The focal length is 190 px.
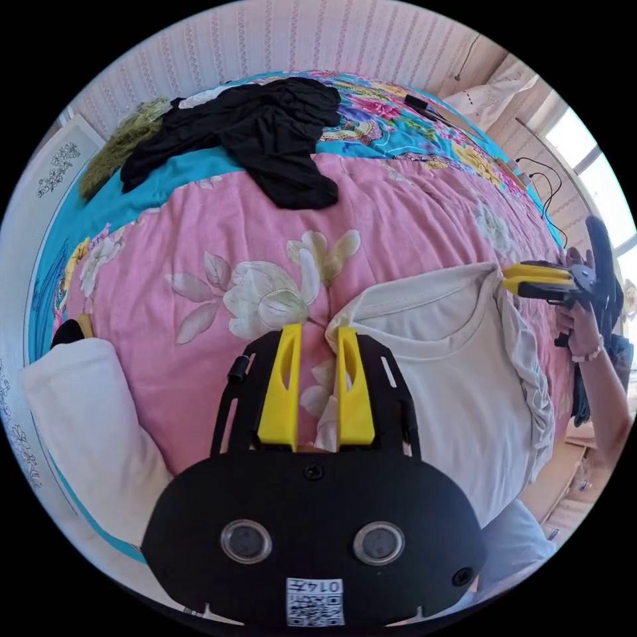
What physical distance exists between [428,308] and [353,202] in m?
0.180

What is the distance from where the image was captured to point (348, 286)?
217 mm

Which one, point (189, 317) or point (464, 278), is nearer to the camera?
point (189, 317)

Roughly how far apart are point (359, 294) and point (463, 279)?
184 millimetres

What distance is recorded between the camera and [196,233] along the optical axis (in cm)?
20.2

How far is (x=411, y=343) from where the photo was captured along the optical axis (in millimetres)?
211

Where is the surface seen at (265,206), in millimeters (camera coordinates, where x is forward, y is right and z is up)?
(221, -79, 164)

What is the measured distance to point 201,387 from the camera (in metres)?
0.177

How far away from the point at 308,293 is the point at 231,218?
0.150 metres

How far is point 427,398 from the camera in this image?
21.1cm

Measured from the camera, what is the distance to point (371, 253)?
0.226 metres

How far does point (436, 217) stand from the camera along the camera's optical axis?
249 mm

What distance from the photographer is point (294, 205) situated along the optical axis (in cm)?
22.0

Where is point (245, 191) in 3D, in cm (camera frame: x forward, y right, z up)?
(22.3, -11.5, 19.8)

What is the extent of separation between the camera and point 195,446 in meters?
0.163

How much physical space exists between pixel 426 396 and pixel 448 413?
0.053 metres

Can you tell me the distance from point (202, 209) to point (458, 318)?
40.8 centimetres

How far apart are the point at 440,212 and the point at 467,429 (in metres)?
0.356

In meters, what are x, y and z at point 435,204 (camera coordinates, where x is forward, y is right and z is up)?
(0.254, 0.200, 0.214)

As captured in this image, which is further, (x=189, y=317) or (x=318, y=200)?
(x=318, y=200)
